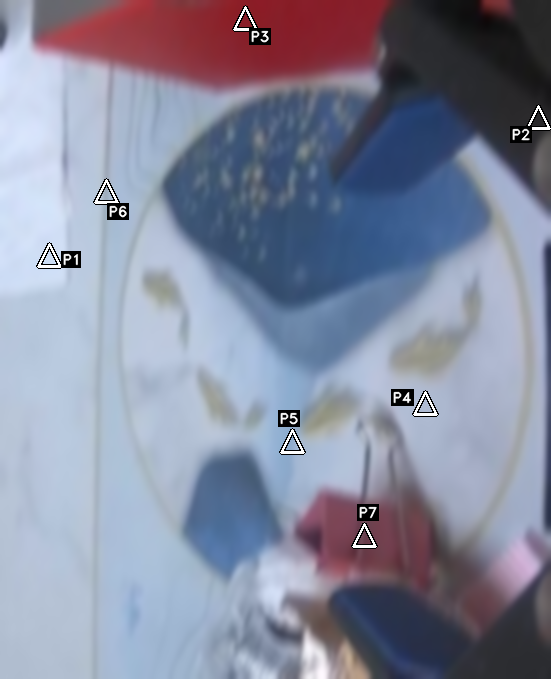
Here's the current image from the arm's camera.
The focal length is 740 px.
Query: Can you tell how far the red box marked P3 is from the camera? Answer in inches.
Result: It's 9.8 in away.
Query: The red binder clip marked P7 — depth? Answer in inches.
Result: 10.6 in from the camera.
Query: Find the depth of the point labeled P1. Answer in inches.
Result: 19.0 in from the camera.
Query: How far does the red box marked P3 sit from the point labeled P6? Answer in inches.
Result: Somewhere around 8.3 in.
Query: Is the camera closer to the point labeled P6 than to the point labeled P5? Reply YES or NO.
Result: NO.
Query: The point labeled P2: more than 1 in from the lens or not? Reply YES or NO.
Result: YES.
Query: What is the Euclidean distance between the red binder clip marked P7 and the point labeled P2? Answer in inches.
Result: It's about 8.9 in.
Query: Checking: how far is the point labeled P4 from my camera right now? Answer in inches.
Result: Approximately 11.6 in.
